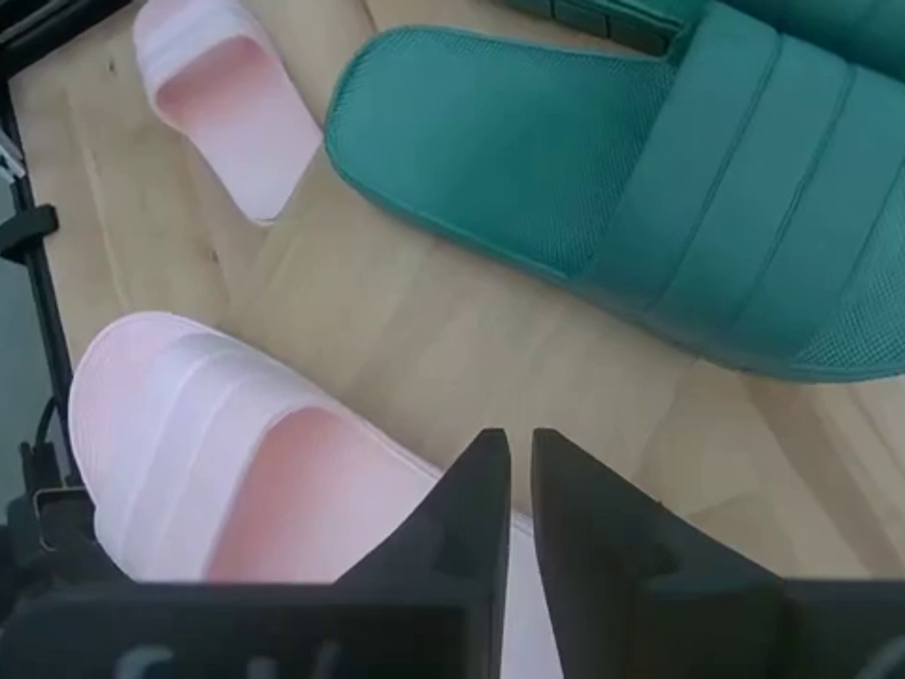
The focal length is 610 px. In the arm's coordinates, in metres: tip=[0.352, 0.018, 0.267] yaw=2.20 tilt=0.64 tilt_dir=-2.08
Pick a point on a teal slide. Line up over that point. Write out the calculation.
Teal slide: at (726, 185)
Where the gripper would land: (623, 470)
Error right in the picture: about 0.047 m
Error up in the picture: about 0.081 m
Picture right, in the arm's axes = (cos(yaw), sin(yaw)) = (cos(2.20), sin(2.20)) = (-0.589, 0.808)
Picture up, in the arm's axes = (-sin(yaw), cos(yaw)) = (-0.808, -0.589)
Move = error right * picture right + error up * picture up = 0.047 * (-0.589, 0.808) + 0.081 * (-0.808, -0.589) = (-0.093, -0.010) m
New position = tip + move = (0.352, 0.018) + (-0.093, -0.010) = (0.259, 0.008) m
Distance to move = sqrt((-0.093)^2 + (-0.010)^2) = 0.094 m
Already lined up (within 0.02 m)? 0.094 >= 0.02, so no
